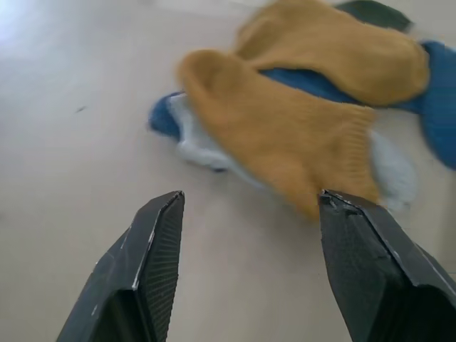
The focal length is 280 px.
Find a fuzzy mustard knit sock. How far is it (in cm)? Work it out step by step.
Location: (301, 142)
Edge pixels: (191, 105), (370, 174)
Apparent span = sqrt((370 - 191)^2 + (174 - 105)^2) = 192 px
True span ≈ 13.2 cm
Depth = focal length * true span / apparent span = 280 * 13.2 / 192 = 19.2 cm
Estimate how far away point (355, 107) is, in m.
0.20
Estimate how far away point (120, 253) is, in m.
0.07
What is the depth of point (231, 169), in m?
0.21
